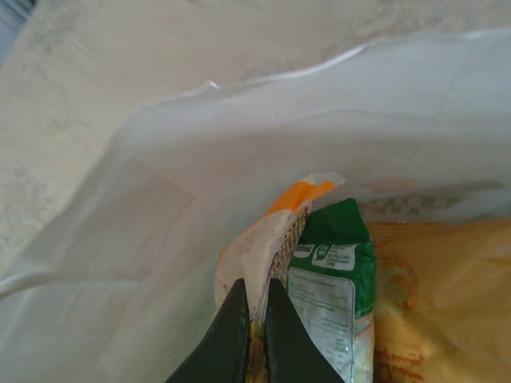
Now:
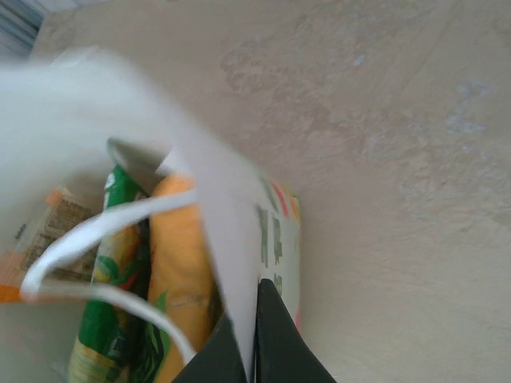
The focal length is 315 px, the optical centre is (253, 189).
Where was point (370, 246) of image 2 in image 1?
hidden
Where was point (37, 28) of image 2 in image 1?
[33, 1]
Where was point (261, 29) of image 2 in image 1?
[288, 50]
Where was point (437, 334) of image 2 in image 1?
out of view
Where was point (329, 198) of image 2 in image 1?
hidden
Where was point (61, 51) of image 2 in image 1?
[60, 32]
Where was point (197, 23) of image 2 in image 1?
[219, 31]
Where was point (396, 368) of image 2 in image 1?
out of view
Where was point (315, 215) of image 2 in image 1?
hidden
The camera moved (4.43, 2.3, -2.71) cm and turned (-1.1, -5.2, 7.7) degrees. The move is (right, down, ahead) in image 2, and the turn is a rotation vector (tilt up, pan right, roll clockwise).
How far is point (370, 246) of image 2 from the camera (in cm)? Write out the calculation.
Same point in image 1: hidden, so can't triangulate
Depth ≈ 29.3 cm
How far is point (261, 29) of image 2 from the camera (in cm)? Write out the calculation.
Same point in image 1: (288, 50)
Lens distortion: small
With the camera's turn undone = (288, 50) rotated by (1.1, 5.2, -7.7) degrees = (298, 36)
Shift in x = 298 - 261 = 37 px
Pixels from centre = 298 - 253 = 45 px
Depth = (focal length × move right - pixels from centre × move ahead) / shift = (315 × 4.43 - 45 × (-2.71)) / 37 = (1395.45 - (-121.95)) / 37 = 1517.4 / 37 = 41.0 cm
